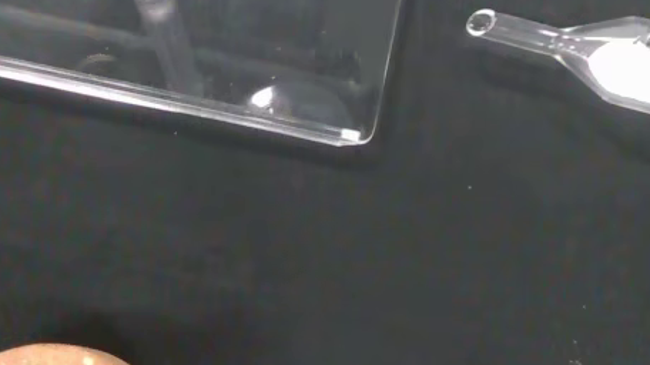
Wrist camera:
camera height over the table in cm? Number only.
32.1

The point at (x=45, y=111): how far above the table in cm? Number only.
0.0

